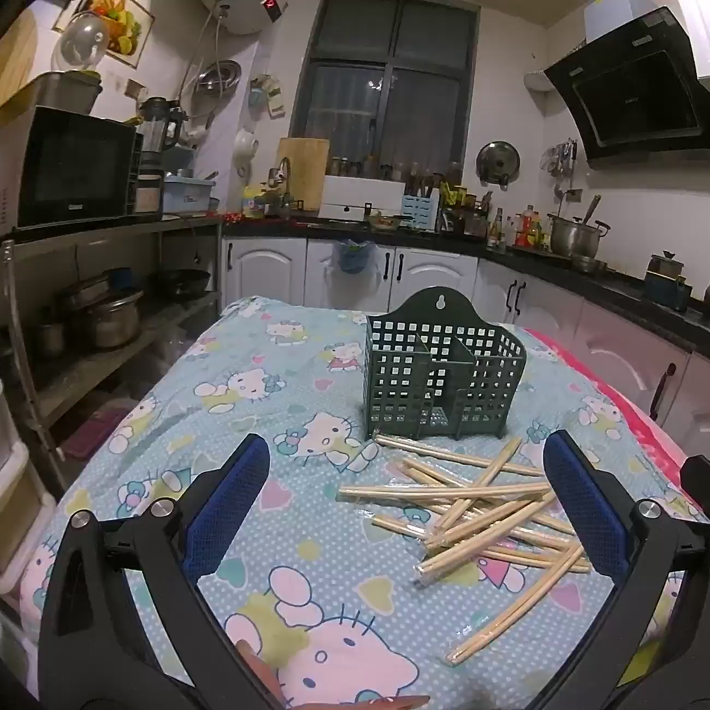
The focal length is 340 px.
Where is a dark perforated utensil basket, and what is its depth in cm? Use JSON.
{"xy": [433, 390], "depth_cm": 36.2}
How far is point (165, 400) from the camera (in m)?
0.353
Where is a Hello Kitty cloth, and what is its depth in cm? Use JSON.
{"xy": [318, 587], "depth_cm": 18.5}
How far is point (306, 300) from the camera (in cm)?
153.8
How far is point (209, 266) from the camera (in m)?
1.377
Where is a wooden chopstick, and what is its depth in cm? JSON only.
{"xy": [525, 602], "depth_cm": 17.4}
